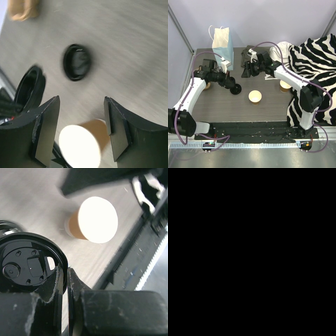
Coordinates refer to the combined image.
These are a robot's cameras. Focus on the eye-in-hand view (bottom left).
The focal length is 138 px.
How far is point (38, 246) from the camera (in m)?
0.146
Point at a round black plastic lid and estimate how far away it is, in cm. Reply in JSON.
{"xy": [22, 266], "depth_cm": 15.1}
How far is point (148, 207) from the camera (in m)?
0.452
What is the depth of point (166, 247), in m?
0.522
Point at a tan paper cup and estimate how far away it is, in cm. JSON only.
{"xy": [95, 220], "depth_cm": 26.3}
